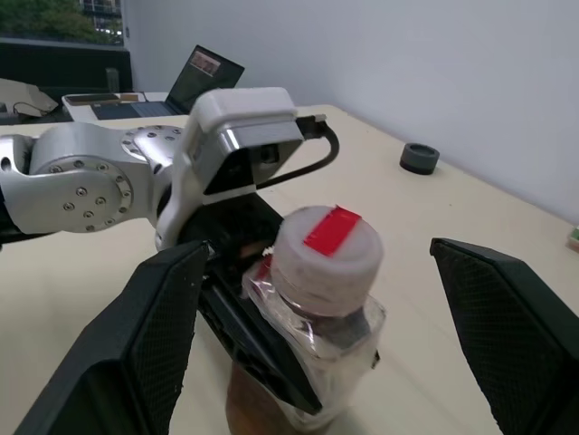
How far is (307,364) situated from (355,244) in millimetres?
52

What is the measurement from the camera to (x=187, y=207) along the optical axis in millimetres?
195

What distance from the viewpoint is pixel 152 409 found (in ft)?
0.212

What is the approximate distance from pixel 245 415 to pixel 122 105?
3.638 ft

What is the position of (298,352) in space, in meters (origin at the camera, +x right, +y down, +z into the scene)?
(0.006, 0.055, 0.143)

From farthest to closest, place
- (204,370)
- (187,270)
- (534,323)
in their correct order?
(204,370), (187,270), (534,323)

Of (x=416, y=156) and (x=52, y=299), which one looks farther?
(x=416, y=156)

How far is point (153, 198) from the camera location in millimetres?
240

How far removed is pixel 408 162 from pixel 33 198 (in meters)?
0.607

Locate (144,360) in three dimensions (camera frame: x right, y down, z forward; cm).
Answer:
(-2.5, 2.5, 6.3)

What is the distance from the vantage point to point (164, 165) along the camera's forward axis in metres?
0.228

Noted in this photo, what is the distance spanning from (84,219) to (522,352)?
0.795 feet

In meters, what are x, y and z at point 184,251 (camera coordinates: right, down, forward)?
(-0.026, 0.009, 0.090)

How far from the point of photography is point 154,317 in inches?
2.62

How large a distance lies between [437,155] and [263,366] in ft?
2.053

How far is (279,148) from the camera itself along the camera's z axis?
168 mm

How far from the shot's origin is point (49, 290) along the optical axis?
32.0 cm

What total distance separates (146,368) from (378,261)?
0.318 feet

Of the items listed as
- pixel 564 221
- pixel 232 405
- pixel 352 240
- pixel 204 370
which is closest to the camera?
pixel 352 240

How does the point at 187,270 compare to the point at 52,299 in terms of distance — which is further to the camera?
the point at 52,299

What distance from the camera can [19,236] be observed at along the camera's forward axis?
227mm

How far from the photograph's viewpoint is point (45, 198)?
212 millimetres

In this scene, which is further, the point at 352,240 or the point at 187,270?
the point at 352,240
